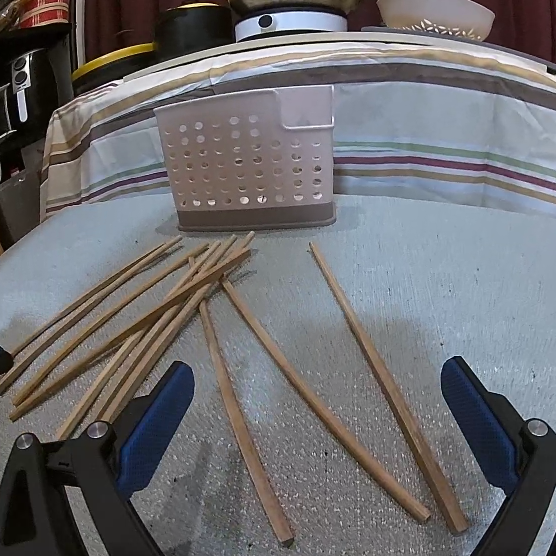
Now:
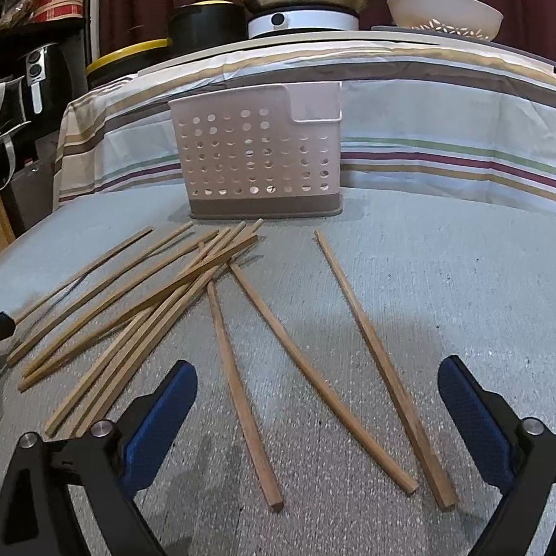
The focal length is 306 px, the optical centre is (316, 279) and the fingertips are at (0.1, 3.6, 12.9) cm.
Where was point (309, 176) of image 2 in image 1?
[302, 185]
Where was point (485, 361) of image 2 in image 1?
[491, 378]
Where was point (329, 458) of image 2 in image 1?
[337, 489]
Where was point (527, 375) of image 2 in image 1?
[533, 390]
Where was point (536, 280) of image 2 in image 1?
[537, 288]
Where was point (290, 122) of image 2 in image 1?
[281, 128]
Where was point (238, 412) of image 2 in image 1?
[239, 443]
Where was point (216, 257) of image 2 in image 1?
[208, 273]
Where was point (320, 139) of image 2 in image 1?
[313, 146]
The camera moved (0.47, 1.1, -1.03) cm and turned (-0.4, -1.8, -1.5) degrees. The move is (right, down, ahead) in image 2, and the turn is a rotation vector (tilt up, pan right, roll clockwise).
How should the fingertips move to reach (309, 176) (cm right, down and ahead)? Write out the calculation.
Match in image 1: (302, 185)
Lens distortion: small
With the camera's turn undone = (302, 185) rotated by (0.4, 1.8, 1.5) degrees = (314, 183)
Parallax in y = 183 − 176 = 7 px, too small to triangulate
Depth ≈ 30.8 cm
Right of the camera ≈ -0.6 cm
Down from the camera ≈ -10.8 cm
From the fingertips = (right, down, depth) − fingertips = (-0.6, -10.8, 30.8) − (0.1, 3.6, 12.9) = (-0.7, -14.4, 17.9) cm
Between the fingers? no
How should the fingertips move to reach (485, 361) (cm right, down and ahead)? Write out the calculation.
Match in image 1: (491, 378)
Lens distortion: too large to triangulate
Depth ≈ 16.2 cm
Right of the camera ≈ 10.4 cm
Down from the camera ≈ 5.0 cm
From the fingertips = (right, down, depth) − fingertips = (10.4, 5.0, 16.2) − (0.1, 3.6, 12.9) = (10.3, 1.4, 3.3) cm
Between the fingers? no
